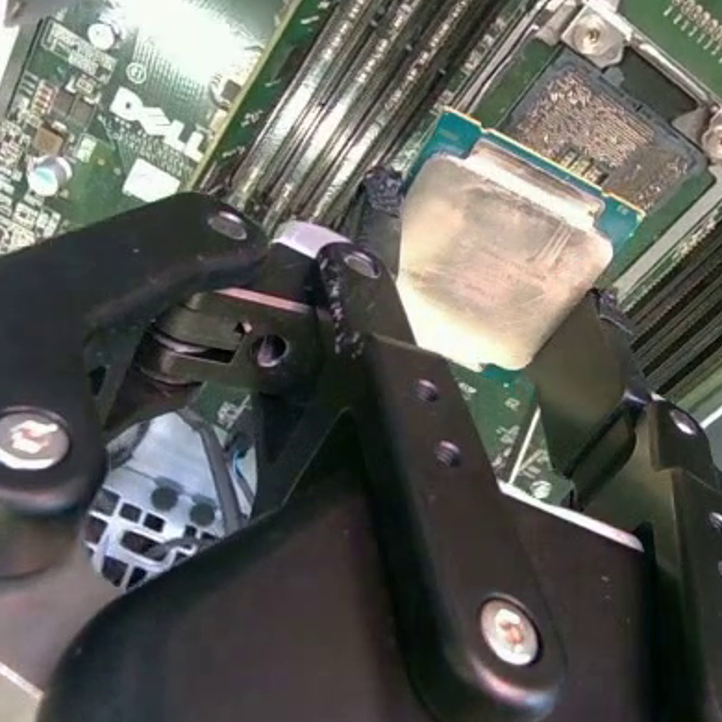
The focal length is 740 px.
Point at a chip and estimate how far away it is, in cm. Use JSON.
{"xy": [502, 237], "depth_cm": 14.2}
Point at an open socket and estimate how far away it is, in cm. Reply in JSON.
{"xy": [613, 126], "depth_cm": 19.2}
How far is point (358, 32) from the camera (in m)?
0.179
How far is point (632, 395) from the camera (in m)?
0.125
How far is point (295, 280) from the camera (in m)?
0.113
